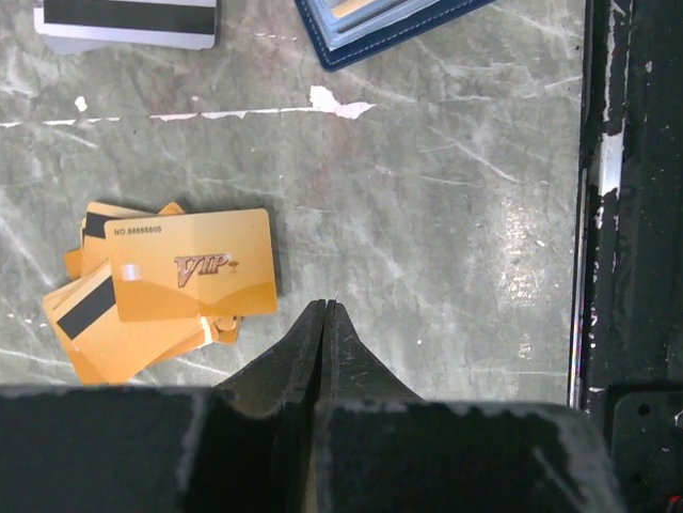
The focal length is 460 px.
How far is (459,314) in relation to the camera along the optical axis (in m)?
0.25

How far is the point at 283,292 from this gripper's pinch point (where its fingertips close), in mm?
105

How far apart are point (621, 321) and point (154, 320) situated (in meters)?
0.25

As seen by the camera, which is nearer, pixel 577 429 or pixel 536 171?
pixel 577 429

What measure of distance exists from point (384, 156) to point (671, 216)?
0.488 feet

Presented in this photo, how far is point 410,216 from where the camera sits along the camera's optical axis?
0.24 metres

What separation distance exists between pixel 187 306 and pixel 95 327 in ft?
0.17

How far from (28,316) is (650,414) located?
348 millimetres

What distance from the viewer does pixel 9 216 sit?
0.831 feet

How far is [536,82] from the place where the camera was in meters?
0.23

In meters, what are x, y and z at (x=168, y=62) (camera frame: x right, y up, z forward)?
(-0.088, 0.098, 0.234)

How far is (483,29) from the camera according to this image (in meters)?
0.22

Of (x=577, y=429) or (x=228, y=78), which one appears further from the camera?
(x=228, y=78)

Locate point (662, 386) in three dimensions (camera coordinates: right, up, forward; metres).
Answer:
(0.173, -0.070, 0.243)

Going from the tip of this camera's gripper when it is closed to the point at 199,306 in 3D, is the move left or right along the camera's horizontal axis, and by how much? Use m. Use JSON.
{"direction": "left", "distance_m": 0.070}

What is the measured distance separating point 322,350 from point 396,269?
0.15 meters

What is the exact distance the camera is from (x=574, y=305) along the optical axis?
9.52 inches

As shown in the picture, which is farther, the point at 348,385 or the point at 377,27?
the point at 377,27

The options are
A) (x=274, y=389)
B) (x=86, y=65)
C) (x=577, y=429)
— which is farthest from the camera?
(x=86, y=65)

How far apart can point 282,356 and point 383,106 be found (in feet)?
0.56

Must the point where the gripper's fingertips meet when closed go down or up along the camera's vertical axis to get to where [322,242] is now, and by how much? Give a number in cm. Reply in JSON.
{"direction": "up", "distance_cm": 2.6}

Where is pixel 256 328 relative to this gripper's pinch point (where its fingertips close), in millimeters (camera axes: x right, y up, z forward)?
(-42, -21, 106)

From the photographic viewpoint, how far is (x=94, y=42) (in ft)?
0.76

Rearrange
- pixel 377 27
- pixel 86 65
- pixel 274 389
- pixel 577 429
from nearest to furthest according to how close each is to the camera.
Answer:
pixel 577 429, pixel 274 389, pixel 377 27, pixel 86 65

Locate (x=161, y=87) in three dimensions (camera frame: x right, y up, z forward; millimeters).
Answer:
(-92, 87, 237)

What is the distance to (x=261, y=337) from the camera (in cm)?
25.6

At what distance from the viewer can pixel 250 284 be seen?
0.24m
